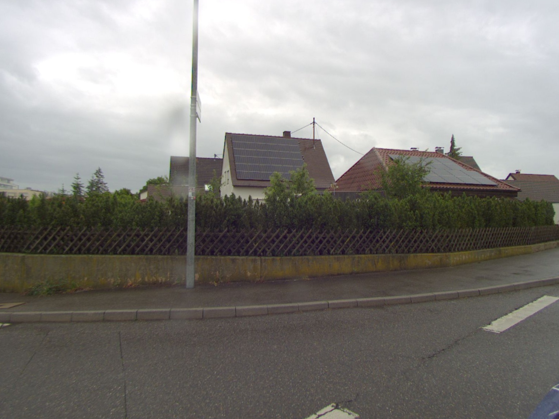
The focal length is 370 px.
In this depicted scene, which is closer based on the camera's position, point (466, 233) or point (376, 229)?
point (376, 229)

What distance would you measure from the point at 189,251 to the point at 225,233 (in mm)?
913

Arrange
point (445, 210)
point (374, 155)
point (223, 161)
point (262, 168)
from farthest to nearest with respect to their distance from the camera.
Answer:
point (223, 161) > point (262, 168) > point (374, 155) > point (445, 210)

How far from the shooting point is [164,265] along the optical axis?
302 inches

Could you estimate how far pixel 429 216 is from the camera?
9410mm

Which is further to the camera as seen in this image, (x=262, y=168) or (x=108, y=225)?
(x=262, y=168)

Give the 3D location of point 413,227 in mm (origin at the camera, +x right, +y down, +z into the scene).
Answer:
(3247, 427, 9167)

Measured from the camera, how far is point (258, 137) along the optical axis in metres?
33.9

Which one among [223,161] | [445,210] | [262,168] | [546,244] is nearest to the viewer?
[445,210]

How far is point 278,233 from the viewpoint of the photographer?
799 centimetres

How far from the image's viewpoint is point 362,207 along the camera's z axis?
29.4 ft

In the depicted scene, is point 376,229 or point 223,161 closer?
point 376,229

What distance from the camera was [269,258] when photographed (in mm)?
7842

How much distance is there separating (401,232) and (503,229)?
14.1ft

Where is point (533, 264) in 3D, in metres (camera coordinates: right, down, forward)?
(6.47, 1.35, 9.71)

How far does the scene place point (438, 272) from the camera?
863 centimetres

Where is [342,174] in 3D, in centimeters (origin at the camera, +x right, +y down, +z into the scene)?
(410, -223, 2433)

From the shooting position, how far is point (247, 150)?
1275 inches

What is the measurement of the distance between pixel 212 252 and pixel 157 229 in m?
1.28

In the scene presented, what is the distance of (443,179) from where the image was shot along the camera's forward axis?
18969mm

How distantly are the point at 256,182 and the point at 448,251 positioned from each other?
72.0 ft

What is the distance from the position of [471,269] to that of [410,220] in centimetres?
177

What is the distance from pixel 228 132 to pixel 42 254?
88.3ft
